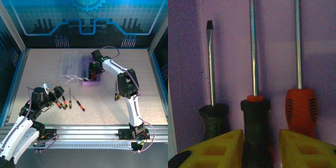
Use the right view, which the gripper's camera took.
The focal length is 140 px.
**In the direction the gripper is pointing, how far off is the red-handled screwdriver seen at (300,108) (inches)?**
0.3 inches ahead.

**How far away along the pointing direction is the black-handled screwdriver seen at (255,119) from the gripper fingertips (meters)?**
That'd be 0.011 meters.

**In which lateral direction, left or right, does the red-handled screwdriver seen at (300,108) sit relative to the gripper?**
Right for the red-handled screwdriver seen at (300,108).

